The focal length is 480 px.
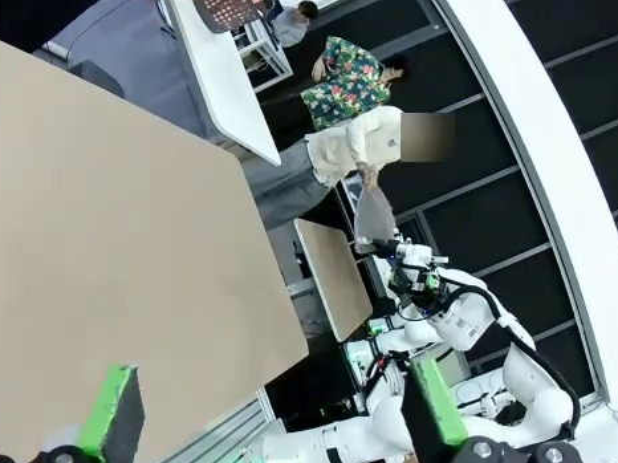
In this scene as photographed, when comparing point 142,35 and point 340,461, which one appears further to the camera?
point 142,35

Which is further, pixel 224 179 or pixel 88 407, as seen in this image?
pixel 224 179

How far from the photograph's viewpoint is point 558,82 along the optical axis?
4.339 meters

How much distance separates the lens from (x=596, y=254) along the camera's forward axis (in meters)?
4.200

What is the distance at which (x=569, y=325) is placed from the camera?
4.507 meters

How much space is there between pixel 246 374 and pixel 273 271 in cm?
41.4

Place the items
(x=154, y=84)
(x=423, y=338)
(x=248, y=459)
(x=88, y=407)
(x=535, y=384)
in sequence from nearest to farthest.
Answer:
(x=88, y=407)
(x=535, y=384)
(x=248, y=459)
(x=423, y=338)
(x=154, y=84)

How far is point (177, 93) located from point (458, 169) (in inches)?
118.04

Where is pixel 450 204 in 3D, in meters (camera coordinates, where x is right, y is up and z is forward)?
(1.489, 0.280, 4.930)

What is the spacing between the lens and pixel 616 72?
4.135 m

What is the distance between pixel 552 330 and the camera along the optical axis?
14.954ft

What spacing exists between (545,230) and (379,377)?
3.161 metres

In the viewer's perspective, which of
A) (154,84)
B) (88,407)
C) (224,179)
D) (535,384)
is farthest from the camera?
(154,84)

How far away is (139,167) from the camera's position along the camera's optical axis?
800 millimetres

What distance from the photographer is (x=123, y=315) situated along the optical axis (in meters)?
0.605

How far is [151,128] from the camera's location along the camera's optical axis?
0.899 meters

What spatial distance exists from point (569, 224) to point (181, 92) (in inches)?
148.65

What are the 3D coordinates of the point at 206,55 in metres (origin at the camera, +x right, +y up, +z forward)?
(-0.327, 0.574, 1.468)

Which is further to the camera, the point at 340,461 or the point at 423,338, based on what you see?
the point at 423,338

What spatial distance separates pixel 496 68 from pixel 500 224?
1.624 metres

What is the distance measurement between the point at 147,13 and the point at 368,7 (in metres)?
2.833

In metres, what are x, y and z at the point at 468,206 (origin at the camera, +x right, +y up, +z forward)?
(1.678, 0.266, 4.870)

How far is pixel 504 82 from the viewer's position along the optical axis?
4.528 meters
